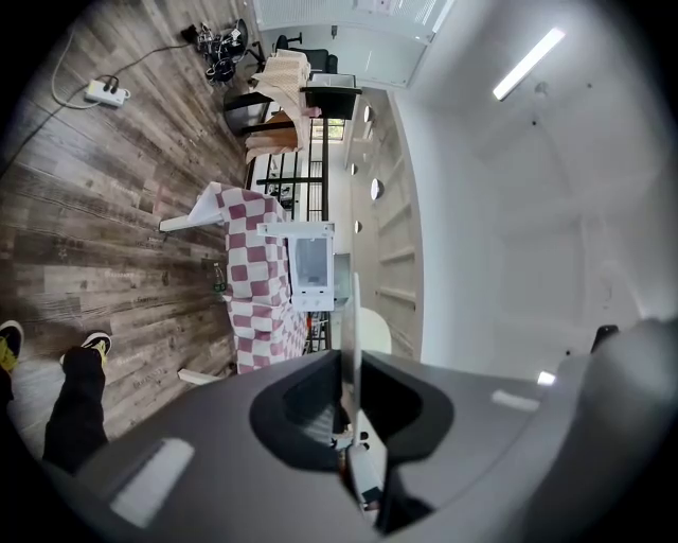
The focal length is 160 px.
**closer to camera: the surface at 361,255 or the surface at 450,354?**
the surface at 450,354

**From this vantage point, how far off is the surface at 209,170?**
approx. 1.00 metres

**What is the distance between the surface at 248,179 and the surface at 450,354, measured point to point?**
approx. 3.73 metres

